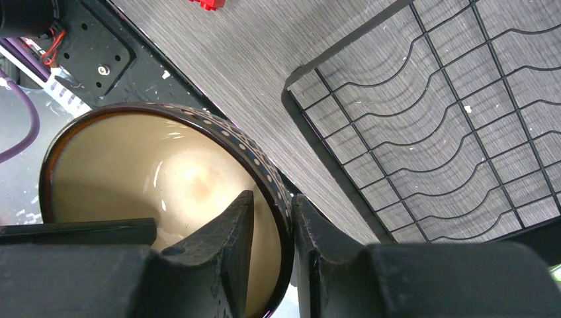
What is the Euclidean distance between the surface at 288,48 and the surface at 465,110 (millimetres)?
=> ~173 mm
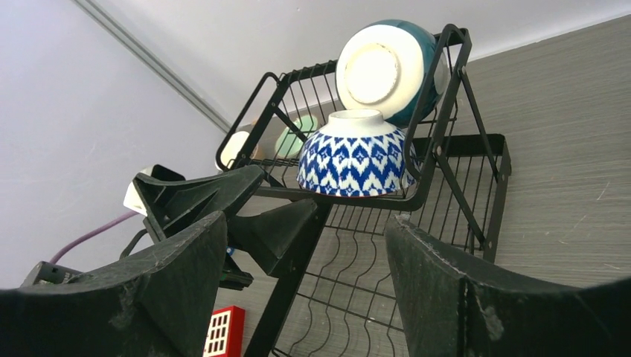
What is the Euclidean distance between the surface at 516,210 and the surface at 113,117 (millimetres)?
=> ~906 mm
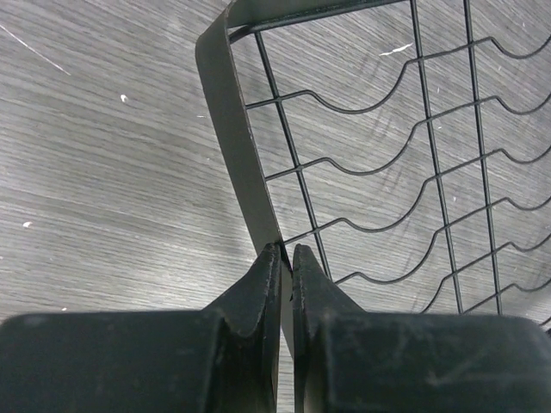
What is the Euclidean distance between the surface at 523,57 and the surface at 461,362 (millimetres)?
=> ~303 mm
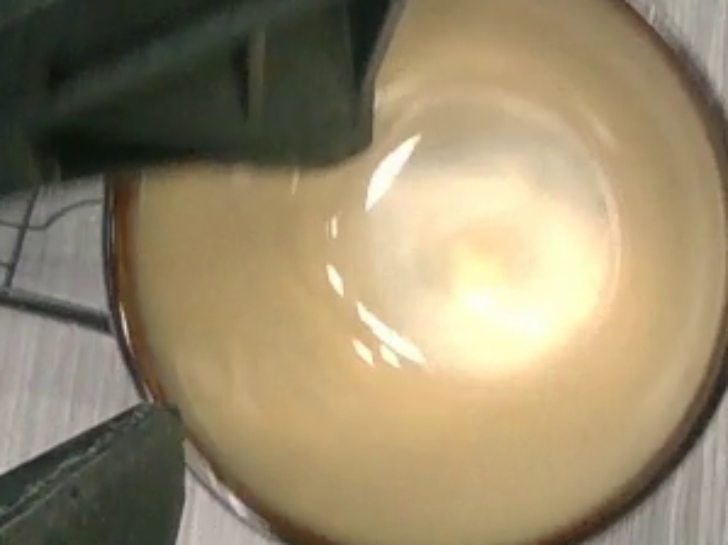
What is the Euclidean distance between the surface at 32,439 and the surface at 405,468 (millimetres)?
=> ~328 mm
